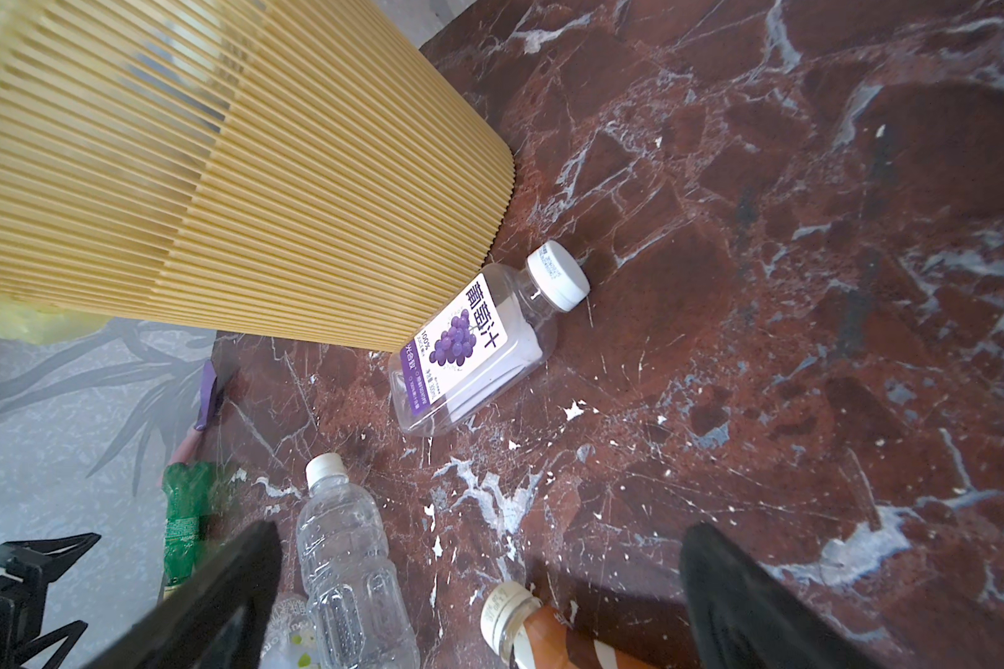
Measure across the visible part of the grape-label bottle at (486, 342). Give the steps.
Real span: about 6.9 cm
Opposite edges: (449, 303), (521, 378)
Apparent span = sqrt((521 - 449)^2 + (378 - 303)^2) = 104 px
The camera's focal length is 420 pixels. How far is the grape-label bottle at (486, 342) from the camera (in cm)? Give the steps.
Depth = focal length * real span / apparent span = 420 * 6.9 / 104 = 27.9 cm
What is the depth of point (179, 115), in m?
0.177
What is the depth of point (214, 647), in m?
0.073
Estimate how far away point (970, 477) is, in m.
0.150
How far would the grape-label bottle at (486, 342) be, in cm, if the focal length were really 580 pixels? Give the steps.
Depth = focal length * real span / apparent span = 580 * 6.9 / 104 = 38.5 cm
